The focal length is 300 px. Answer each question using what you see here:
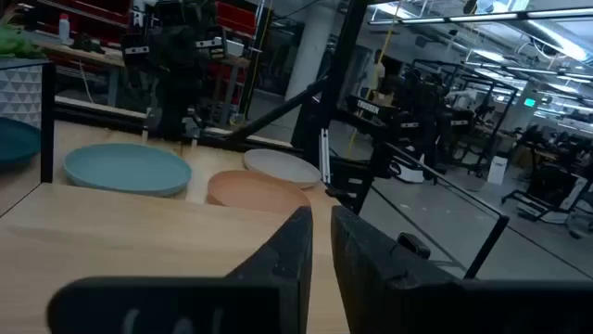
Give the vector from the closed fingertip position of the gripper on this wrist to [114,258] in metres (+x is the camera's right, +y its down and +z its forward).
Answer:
(-0.176, 0.061, 0.159)

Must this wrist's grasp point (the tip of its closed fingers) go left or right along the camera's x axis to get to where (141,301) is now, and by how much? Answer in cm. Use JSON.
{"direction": "left", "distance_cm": 2.8}

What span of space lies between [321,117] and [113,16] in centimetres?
309.1

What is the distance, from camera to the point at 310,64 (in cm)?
396.8

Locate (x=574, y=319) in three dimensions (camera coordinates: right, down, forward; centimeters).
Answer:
(3.3, 1.8, 3.6)

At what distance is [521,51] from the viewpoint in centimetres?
399.0

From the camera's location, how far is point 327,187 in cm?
73.9

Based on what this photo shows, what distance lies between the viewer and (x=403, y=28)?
418.8cm

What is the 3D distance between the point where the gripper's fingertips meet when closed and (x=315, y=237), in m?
0.31

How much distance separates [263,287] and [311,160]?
2.670 feet

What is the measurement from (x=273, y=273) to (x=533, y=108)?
17.083ft

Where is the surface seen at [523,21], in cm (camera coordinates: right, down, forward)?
(290.1, -191.5, 383.8)

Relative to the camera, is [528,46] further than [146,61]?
Yes

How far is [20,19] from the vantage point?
270.8 centimetres

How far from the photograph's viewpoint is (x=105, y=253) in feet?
0.89

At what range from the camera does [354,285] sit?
0.258 feet

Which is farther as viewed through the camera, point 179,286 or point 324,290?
point 324,290

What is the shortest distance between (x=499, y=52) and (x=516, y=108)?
79.4cm

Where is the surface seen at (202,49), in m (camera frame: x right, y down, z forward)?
(-0.176, -0.220, 0.546)

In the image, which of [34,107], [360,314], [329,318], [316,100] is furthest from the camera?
[316,100]

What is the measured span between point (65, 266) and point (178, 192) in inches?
10.33

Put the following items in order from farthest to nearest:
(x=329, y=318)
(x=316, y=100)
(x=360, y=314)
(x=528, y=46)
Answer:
(x=528, y=46)
(x=316, y=100)
(x=329, y=318)
(x=360, y=314)

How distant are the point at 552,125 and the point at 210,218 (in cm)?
512.3

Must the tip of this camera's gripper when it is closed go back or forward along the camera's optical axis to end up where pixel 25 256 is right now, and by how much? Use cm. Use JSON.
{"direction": "forward", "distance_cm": 13.3}

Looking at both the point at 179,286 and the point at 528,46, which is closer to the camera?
the point at 179,286

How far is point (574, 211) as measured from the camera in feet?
12.14

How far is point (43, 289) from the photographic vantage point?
0.724ft
